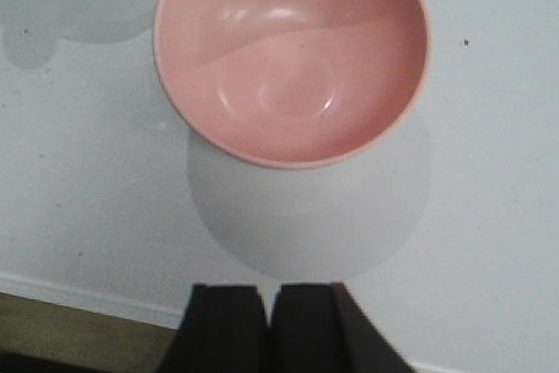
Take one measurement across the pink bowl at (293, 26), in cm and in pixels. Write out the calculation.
True span ~ 13.3 cm
Opposite edges: (155, 41), (428, 41)
Apparent span = 428 - 155 = 273 px
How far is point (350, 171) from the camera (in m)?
0.34
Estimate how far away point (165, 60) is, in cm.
29.3
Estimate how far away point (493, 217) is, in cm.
33.0
